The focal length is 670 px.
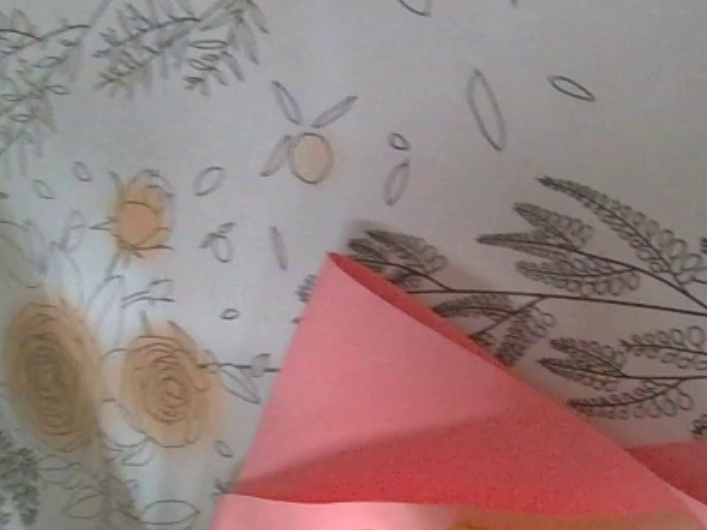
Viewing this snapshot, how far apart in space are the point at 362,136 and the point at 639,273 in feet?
0.172

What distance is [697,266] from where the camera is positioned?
0.092 m

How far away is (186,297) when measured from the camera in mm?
147

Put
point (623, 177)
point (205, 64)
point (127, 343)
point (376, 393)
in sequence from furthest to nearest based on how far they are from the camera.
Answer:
point (127, 343), point (205, 64), point (376, 393), point (623, 177)

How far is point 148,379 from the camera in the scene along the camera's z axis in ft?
0.512

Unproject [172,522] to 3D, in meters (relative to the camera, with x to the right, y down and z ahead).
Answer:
(-0.042, 0.060, 0.156)

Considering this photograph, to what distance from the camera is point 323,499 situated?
11.6 cm

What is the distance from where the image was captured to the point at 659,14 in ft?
0.303

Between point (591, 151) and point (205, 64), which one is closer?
point (591, 151)

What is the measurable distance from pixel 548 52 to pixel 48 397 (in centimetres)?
14.8

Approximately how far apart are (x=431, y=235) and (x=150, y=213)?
6.8cm

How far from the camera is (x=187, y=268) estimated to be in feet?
0.478

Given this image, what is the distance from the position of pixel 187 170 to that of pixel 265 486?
2.61 inches

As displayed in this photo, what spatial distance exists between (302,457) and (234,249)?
0.144 feet

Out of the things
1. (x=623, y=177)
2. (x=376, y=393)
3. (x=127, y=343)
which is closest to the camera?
(x=623, y=177)

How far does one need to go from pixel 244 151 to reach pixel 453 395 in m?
0.063

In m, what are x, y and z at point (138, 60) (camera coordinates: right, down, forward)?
(-0.045, -0.043, 0.148)

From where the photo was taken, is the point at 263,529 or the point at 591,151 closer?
the point at 591,151

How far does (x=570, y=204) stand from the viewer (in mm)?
101

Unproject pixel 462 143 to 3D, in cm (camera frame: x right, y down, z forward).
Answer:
(1.8, -2.0, 11.0)

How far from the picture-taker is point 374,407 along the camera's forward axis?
0.382ft

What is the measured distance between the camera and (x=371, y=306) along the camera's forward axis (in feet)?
0.387
